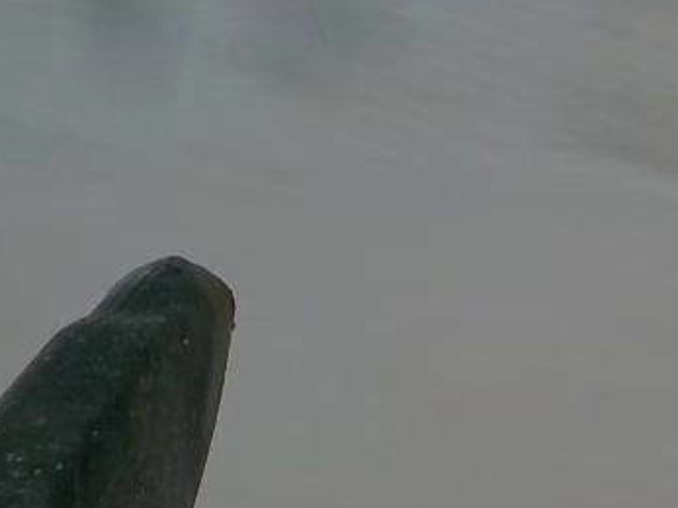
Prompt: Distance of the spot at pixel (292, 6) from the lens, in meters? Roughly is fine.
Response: 0.20 meters.

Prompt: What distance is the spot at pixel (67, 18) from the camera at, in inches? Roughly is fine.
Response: 8 inches.

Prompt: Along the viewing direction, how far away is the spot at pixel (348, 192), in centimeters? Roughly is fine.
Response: 23 centimeters.

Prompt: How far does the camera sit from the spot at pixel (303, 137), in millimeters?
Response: 219 millimeters.

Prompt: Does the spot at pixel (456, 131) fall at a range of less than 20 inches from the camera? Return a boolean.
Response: True

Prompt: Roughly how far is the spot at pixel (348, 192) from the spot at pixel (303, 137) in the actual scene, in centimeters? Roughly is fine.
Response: 2 centimeters.

